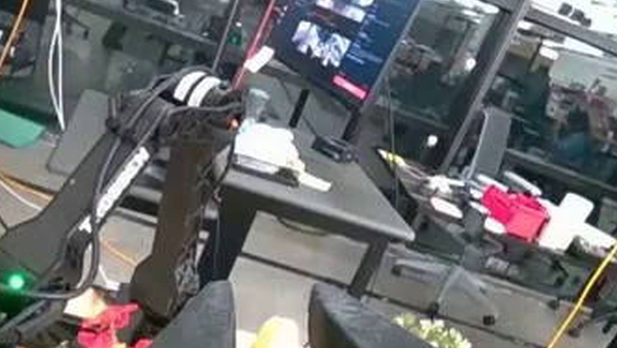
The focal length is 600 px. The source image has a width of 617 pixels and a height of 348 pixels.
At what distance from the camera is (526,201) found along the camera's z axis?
102.38 inches

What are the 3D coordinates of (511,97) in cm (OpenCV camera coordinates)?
(121.6, -45.8, 389.2)

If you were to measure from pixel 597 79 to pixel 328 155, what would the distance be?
9.395 feet

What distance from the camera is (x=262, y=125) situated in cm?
144.0

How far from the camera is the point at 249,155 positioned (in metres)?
1.311

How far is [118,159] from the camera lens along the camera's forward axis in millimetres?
523

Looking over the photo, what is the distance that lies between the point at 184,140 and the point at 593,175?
12.974ft

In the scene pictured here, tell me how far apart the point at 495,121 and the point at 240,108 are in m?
3.176

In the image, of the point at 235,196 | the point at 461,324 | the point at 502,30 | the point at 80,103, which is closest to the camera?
the point at 235,196

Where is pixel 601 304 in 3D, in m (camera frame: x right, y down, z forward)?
(1.737, 0.789, 3.849)

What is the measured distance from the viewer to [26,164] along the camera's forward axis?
3.121 meters

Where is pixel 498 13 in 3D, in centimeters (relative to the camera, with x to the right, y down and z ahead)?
(108.9, -92.8, 373.9)

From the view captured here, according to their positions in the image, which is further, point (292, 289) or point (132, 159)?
point (292, 289)

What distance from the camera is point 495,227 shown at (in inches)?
97.37

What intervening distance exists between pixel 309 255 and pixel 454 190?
1.036 meters

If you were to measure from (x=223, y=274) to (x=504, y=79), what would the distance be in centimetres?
301.3

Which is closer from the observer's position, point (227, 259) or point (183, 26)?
point (227, 259)

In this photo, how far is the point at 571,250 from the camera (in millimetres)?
2641

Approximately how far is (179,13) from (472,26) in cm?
172.9

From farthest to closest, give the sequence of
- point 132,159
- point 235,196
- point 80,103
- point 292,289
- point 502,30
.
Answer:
point 502,30 > point 292,289 > point 80,103 > point 235,196 > point 132,159

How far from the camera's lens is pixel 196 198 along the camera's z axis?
25.92 inches

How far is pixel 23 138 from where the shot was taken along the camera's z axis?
10.786ft

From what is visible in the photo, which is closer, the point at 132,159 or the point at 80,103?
the point at 132,159
